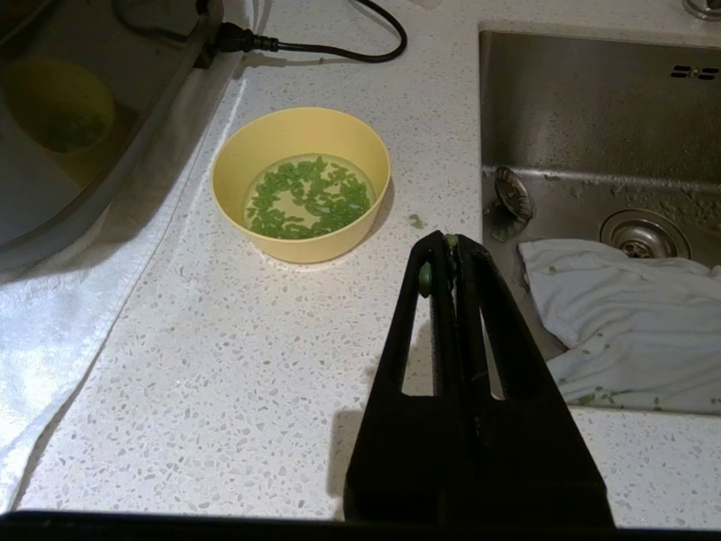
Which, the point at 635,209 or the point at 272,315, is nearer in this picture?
the point at 272,315

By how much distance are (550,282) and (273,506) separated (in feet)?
1.15

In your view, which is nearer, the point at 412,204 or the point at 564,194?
the point at 412,204

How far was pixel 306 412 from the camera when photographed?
29.8 centimetres

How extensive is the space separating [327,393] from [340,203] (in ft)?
0.43

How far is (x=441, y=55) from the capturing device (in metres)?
0.42

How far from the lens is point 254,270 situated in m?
0.35

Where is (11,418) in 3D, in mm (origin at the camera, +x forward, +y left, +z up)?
(322, 218, -93)

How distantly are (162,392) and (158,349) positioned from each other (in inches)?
1.25

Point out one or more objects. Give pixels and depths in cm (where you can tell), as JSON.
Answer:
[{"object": "bowl", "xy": [301, 252], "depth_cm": 32.4}, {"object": "white cloth", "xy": [680, 323], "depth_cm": 44.3}, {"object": "power cord", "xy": [343, 49]}, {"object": "sink", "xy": [674, 128], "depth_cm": 49.1}]

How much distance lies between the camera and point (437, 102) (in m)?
0.39

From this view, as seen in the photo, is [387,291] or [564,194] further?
[564,194]

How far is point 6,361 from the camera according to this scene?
13.33 inches

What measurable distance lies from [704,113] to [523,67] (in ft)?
0.66

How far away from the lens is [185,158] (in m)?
0.40

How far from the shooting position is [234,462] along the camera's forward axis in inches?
11.34

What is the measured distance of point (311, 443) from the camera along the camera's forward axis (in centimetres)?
28.8

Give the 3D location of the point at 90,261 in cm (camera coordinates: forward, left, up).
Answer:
(37.3, 19.8, 0.6)
